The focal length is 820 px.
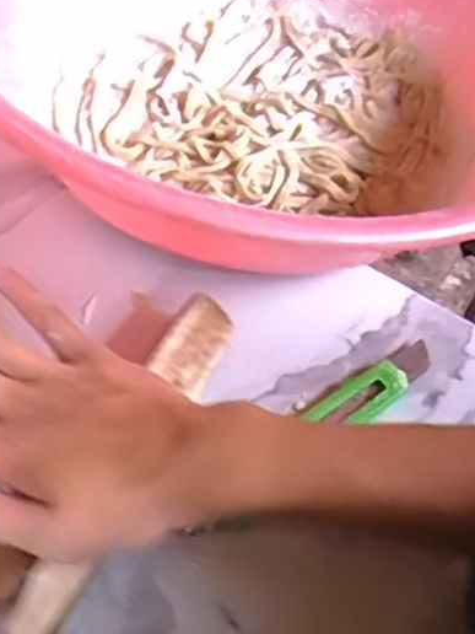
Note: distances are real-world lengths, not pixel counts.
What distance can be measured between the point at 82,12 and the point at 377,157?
23.7 cm

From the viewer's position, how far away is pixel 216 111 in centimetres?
54.9

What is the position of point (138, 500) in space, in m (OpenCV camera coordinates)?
(-0.042, 0.077, 0.358)

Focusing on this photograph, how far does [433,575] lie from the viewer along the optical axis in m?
0.401

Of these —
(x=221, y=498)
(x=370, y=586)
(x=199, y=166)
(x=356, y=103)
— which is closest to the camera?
(x=221, y=498)

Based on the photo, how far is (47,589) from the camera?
36.2 cm

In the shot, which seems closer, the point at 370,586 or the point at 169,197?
the point at 169,197

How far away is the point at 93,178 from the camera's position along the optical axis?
14.48 inches

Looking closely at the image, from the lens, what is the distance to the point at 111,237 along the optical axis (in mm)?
495

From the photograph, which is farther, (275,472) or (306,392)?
(306,392)

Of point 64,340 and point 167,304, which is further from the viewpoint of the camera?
point 167,304

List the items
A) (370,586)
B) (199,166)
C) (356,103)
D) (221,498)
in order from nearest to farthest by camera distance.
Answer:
1. (221,498)
2. (370,586)
3. (199,166)
4. (356,103)

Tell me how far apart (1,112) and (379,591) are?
28.9 cm

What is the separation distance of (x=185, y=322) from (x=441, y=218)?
0.484ft

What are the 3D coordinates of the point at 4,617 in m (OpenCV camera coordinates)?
(-0.096, 0.122, 0.352)

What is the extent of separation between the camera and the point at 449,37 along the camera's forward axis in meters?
0.602

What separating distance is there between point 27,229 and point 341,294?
19.3 centimetres

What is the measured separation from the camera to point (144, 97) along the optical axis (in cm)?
56.7

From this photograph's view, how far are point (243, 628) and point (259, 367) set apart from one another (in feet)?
0.450

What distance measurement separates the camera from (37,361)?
0.390m

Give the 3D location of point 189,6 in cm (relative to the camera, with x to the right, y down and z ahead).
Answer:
(-3.9, -24.9, 63.8)

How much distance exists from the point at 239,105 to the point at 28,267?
0.192 m

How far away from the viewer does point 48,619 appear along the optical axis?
35.9 cm
